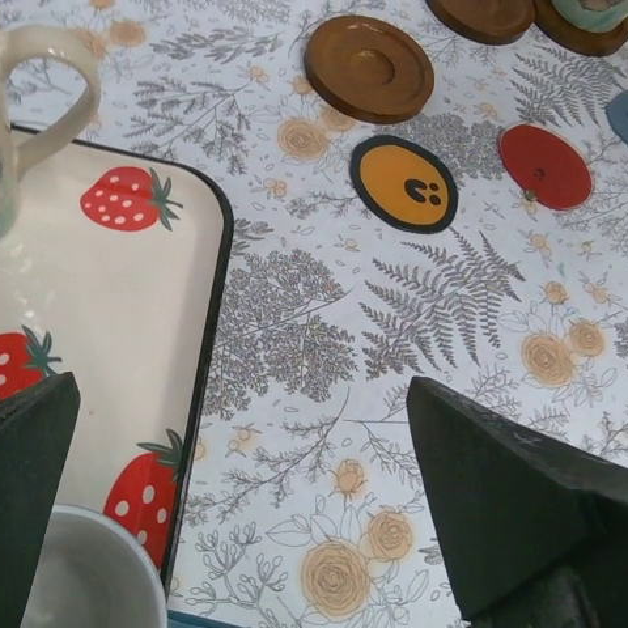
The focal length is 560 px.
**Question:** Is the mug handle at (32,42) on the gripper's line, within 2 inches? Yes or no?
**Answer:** no

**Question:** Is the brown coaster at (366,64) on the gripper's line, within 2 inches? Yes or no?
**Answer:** no

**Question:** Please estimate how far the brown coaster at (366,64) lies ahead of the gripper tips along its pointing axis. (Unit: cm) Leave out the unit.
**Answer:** 37.9

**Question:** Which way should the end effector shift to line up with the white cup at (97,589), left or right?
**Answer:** left

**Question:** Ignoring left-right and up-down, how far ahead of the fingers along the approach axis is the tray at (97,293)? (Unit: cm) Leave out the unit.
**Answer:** 15.1

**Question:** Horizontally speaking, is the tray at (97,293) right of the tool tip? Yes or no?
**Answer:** no

